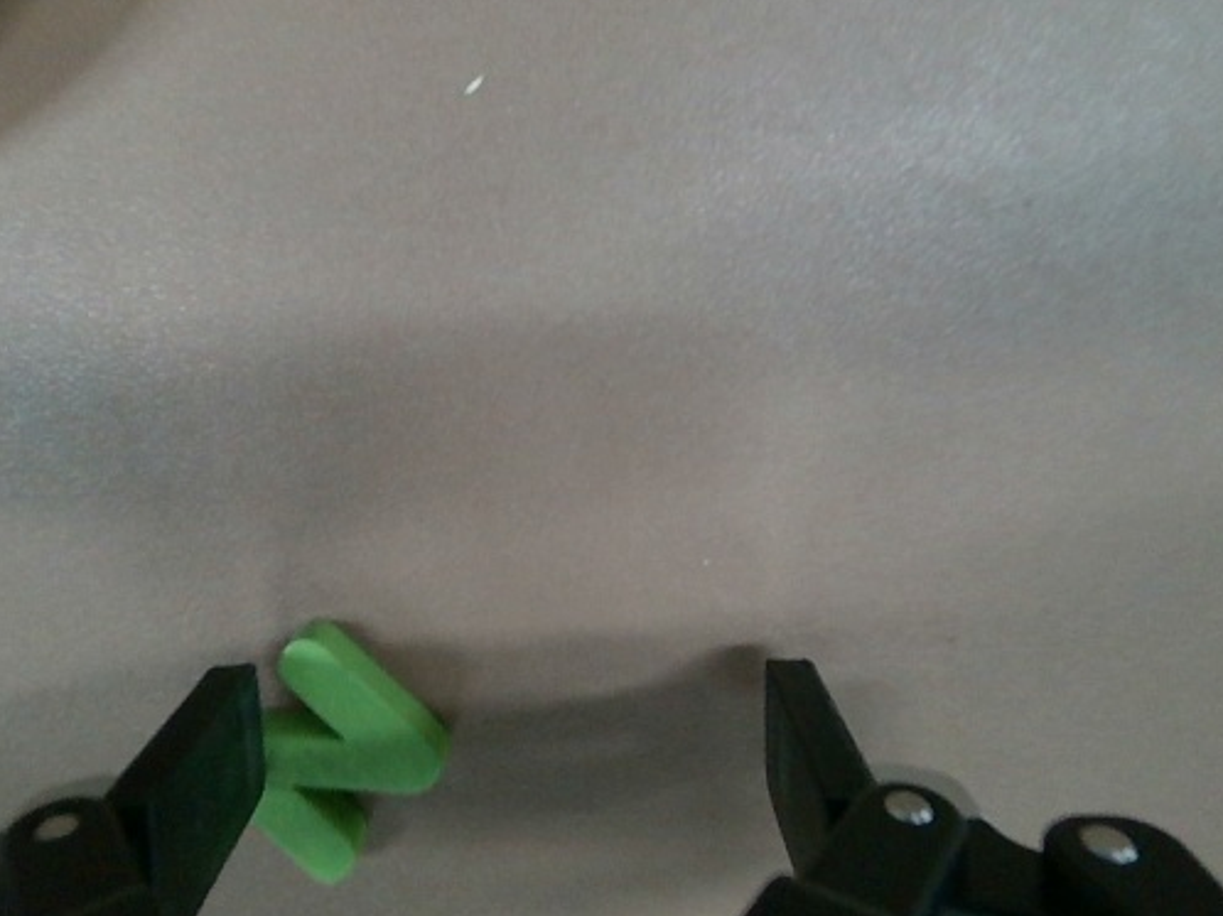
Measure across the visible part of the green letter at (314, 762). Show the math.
Real span ≈ 3.3 cm
Edges: (257, 825), (393, 677)
Apparent span = √((393 - 257)² + (825 - 677)²) = 201 px
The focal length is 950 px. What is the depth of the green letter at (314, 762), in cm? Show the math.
Distance = focal length · real span / apparent span = 950 · 3.3 / 201 = 15.6 cm
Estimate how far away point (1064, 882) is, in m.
0.095
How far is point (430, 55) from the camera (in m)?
0.153
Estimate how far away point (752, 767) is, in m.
0.157
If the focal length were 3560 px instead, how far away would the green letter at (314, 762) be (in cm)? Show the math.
Distance = focal length · real span / apparent span = 3560 · 3.3 / 201 = 58.4 cm
